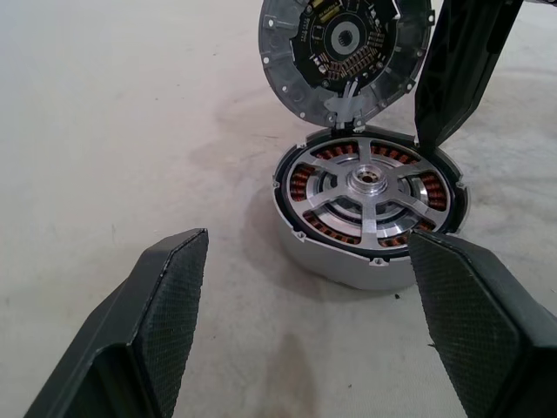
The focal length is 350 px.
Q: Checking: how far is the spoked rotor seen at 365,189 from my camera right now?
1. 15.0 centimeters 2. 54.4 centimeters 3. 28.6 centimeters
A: 1
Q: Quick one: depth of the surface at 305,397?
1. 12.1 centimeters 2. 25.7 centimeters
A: 1
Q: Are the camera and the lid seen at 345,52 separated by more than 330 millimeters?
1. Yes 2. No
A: 2
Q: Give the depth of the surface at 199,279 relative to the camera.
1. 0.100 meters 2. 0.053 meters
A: 1
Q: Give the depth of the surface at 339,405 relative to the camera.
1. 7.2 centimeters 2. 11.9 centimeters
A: 2
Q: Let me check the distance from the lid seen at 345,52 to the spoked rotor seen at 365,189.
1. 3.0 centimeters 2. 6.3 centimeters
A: 2
